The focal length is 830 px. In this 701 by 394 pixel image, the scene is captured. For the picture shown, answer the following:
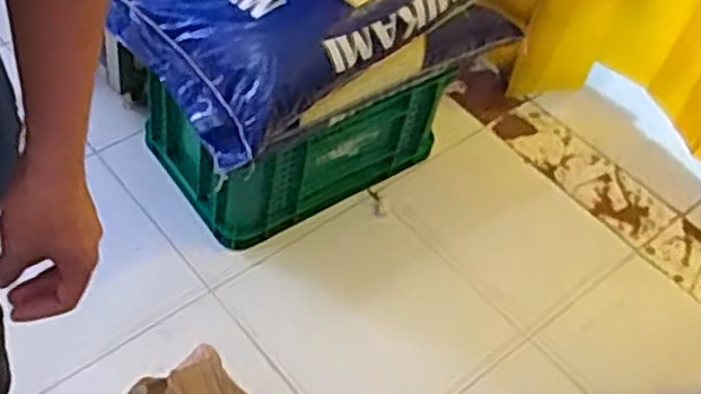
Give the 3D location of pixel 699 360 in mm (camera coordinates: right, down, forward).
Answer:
(578, 271, 1481)

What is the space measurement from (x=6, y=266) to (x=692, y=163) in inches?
57.17

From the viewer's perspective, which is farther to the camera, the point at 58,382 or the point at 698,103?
the point at 698,103

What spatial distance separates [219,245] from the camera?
151.0 cm

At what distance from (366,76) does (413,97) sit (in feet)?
0.59

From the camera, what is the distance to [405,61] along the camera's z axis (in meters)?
1.35

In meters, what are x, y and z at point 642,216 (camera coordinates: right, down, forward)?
(0.550, 0.033, 1.653)

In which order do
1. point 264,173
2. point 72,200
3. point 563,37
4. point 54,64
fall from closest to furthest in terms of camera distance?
point 54,64, point 72,200, point 264,173, point 563,37

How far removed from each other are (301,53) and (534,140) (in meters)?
0.71

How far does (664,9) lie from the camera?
1718 millimetres

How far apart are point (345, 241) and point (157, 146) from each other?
0.39 meters

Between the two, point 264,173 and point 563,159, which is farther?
point 563,159

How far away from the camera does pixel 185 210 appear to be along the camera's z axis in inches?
59.68

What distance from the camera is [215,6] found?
1.19m

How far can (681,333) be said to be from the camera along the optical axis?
1.51 meters

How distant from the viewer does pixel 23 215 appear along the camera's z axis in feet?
1.93

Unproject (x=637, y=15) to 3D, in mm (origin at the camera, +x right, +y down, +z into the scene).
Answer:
(576, -372, 1736)

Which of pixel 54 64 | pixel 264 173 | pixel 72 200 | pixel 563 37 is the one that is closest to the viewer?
pixel 54 64

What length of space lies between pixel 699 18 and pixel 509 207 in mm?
528

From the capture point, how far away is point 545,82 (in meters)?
1.76

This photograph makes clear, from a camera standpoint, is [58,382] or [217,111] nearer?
[217,111]

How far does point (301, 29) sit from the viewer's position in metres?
1.16

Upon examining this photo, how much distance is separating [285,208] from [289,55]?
34.9 cm
